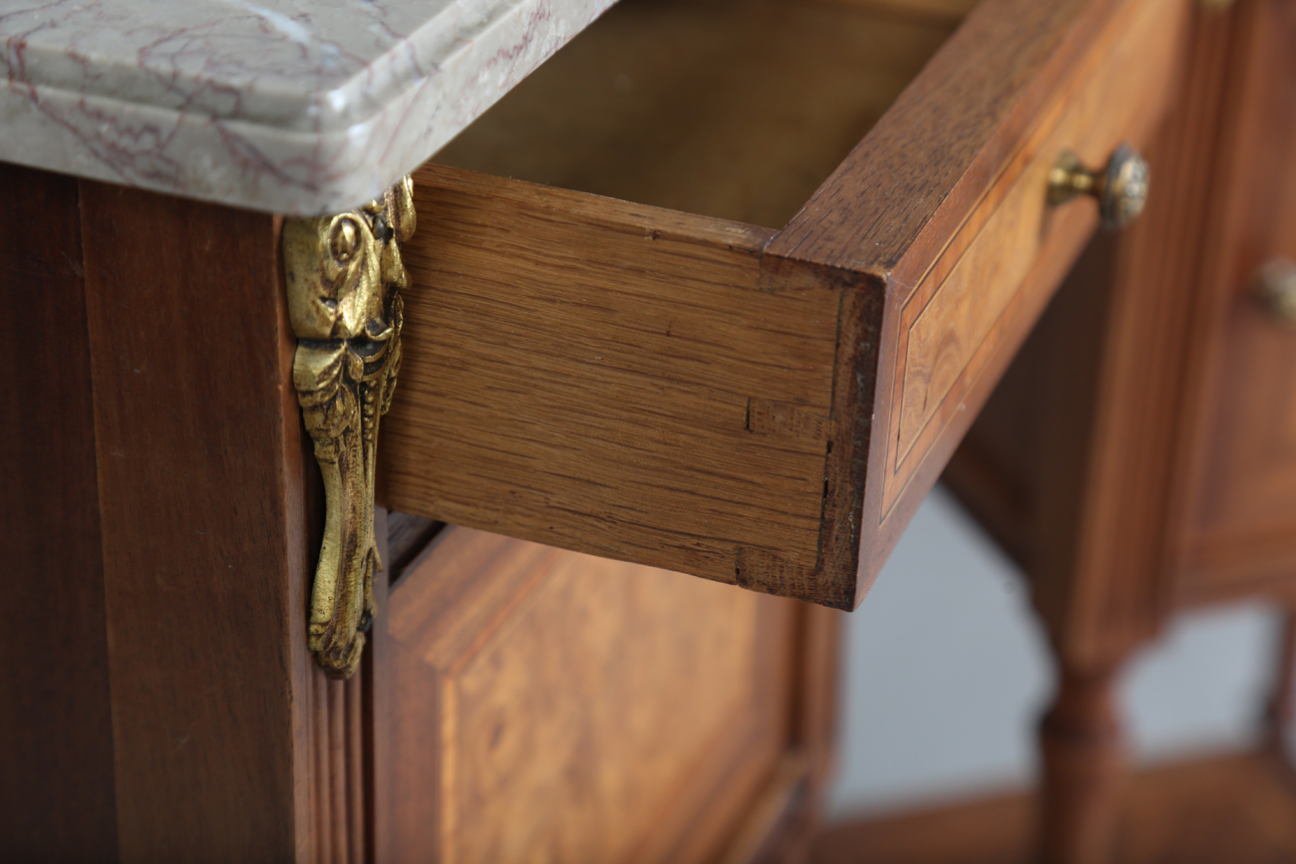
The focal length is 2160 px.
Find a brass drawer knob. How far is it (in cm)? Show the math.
Position in the image: (1103, 184)
Edge pixels: (1049, 177), (1145, 189)
Span in the image = sqrt((1145 - 1049)^2 + (189 - 177)^2) = 97 px
Actual span ≈ 3.2 cm
Distance from the camera = focal length * actual span / span in the image = 2160 * 3.2 / 97 = 71.3 cm
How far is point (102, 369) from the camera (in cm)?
57.1
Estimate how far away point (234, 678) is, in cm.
59.6
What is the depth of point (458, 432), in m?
0.595
